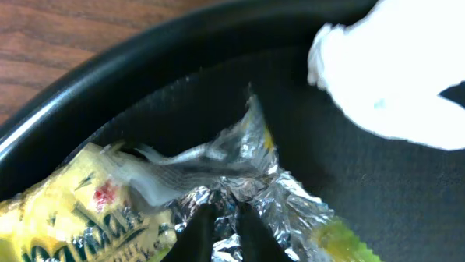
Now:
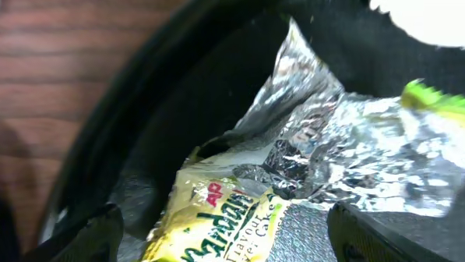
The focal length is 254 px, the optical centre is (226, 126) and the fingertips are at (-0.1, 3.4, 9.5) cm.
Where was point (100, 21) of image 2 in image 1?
[27, 53]
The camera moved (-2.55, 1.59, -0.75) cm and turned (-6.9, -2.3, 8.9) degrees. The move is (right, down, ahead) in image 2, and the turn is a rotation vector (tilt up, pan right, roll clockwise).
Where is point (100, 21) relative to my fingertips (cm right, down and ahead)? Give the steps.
Same point in image 1: (27, 53)
Lens distortion: small
Corrected for the turn = (27, 53) rotated by (6.9, 2.3, -8.9) degrees = (25, 53)
Disparity in x = 25 - 100 = -75 px
Pixels from centre = 25 - 226 = -201 px
Depth = (focal length × move right - pixels from centre × move ahead) / disparity = (254 × (-2.55) - (-201) × (-0.75)) / (-75) = (-647.7 - 150.75) / (-75) = -798.45 / (-75) = 10.6 cm
Right of the camera = (x - centre x) × depth / focal length = (100 - 226) × 10.6 / 254 = -5.3 cm
Down from the camera = (y - centre y) × depth / focal length = (21 - 126) × 10.6 / 254 = -4.4 cm
Offset = (right, down, depth) - fingertips = (-5.3, -4.4, 10.6) - (-0.1, 3.4, 9.5) = (-5.2, -7.8, 1.1) cm
Would the fingertips close on that exact spot? no
